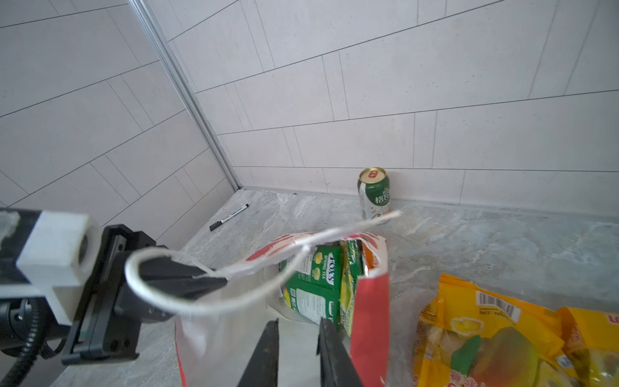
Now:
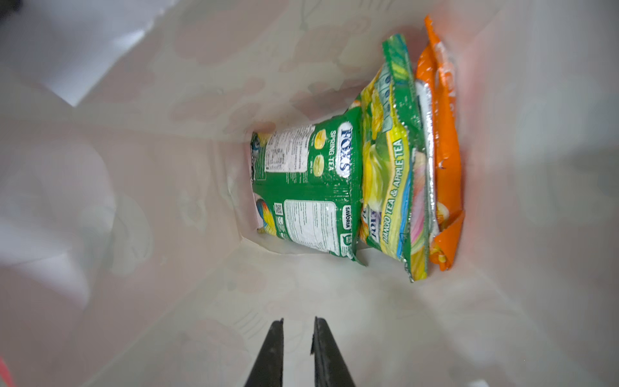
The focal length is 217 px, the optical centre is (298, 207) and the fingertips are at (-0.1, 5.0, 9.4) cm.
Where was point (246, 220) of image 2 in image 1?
[272, 295]
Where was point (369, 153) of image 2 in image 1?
[343, 279]
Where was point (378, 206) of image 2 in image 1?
[345, 309]
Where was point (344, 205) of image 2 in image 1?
[330, 301]
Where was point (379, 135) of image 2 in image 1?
[347, 269]
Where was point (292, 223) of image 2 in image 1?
[300, 304]
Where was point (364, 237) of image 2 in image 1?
[340, 323]
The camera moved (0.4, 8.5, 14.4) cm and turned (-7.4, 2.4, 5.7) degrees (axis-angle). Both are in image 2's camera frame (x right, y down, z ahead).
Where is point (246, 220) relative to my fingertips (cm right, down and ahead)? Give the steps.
Same point in image 1: (272, 295)
Lens distortion: small, but non-square pixels can throw off triangulation
Estimated depth ≈ 27.0 cm
Right of the camera = (x − centre x) × depth ÷ focal length = (246 − 298) × 27.0 ÷ 217 = -6.5 cm
Down from the camera = (y − centre y) × depth ÷ focal length = (220 − 207) × 27.0 ÷ 217 = 1.6 cm
Offset = (right, down, depth) − fingertips = (-6.5, 1.6, 27.0) − (-0.1, 5.0, 9.4) = (-6.4, -3.4, 17.6) cm
Would the fingertips close on that exact spot? no
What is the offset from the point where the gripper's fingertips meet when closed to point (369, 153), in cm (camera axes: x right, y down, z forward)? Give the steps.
Same point in image 1: (343, 279)
Lens distortion: small, but non-square pixels can throw off triangulation
Estimated depth ≈ 16.9 cm
Right of the camera ≈ 5.5 cm
Down from the camera ≈ -3.9 cm
Offset = (right, down, depth) − fingertips = (5.5, -3.9, 16.9) − (-0.1, 5.0, 9.4) = (5.6, -8.9, 7.5) cm
Would the fingertips close on that exact spot? no
